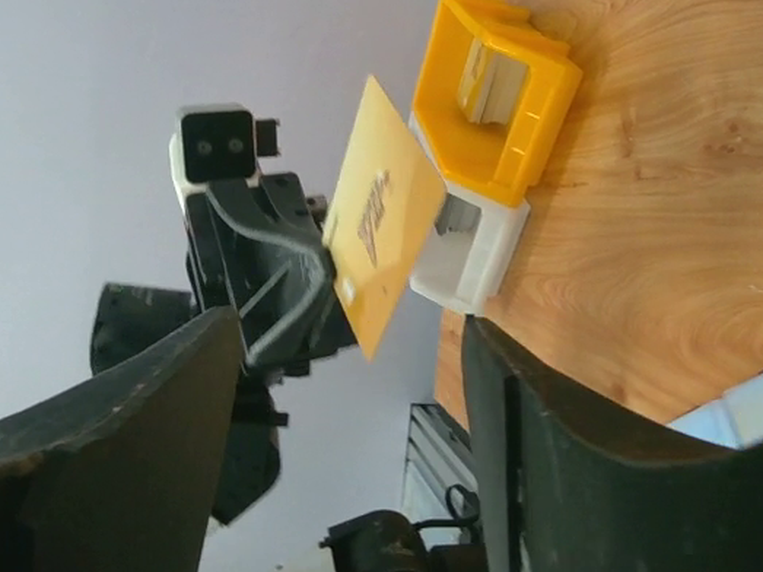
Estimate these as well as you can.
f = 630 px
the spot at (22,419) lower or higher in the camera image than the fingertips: lower
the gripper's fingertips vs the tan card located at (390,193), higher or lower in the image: lower
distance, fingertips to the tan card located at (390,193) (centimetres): 5.9
